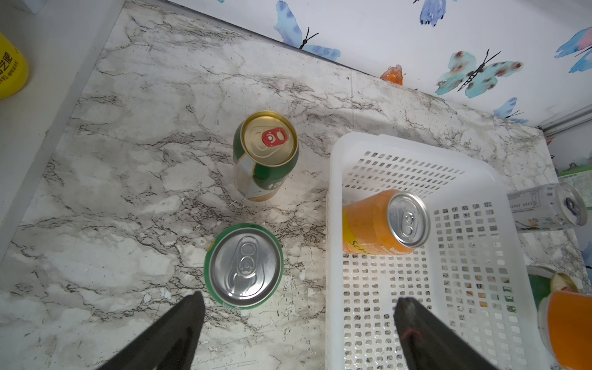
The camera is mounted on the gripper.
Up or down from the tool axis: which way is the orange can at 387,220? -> down
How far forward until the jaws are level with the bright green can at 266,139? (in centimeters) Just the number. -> 12.7
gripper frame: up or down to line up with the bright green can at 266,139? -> up
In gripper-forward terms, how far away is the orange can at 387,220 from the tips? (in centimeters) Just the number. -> 10.0
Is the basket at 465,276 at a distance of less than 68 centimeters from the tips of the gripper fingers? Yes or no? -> Yes.
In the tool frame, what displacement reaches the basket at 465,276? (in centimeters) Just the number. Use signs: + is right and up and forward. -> 23.9, -15.1, 14.9
